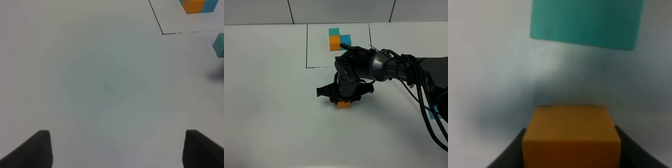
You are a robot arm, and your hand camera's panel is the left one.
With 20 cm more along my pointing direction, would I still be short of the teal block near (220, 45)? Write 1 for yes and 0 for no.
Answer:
1
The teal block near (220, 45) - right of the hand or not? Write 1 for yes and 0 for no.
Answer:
1
